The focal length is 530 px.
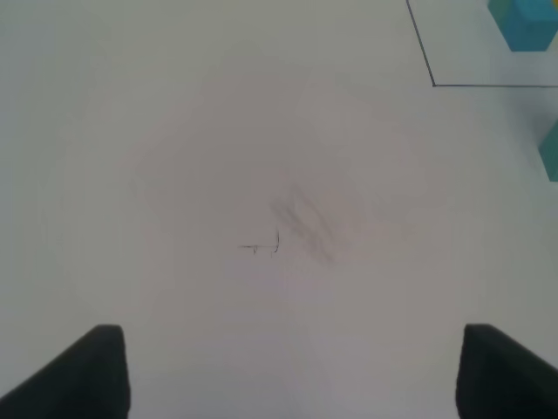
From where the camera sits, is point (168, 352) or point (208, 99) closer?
point (168, 352)

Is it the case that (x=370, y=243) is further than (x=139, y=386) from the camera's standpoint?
Yes

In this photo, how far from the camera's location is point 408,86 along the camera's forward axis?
18.49 inches

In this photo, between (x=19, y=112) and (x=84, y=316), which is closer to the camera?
(x=84, y=316)

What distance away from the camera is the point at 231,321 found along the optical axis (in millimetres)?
344

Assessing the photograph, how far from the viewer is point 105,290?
355 millimetres

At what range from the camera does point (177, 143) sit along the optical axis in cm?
42.8

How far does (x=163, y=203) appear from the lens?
39.4 cm

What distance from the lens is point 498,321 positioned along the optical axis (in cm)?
34.9

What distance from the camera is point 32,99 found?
0.450 meters

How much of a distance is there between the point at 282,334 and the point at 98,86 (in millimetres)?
272

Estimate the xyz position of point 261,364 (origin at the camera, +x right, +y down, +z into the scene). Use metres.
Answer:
(-0.010, 0.098, 0.329)

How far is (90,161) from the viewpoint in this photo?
0.415m

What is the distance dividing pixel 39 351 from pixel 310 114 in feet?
0.882

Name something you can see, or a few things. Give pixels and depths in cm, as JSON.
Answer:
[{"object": "template cube", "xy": [523, 21], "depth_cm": 48.1}]

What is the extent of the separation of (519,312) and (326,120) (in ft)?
0.677

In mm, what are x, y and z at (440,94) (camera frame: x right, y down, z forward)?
(142, -97, 465)

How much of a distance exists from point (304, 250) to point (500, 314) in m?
0.135
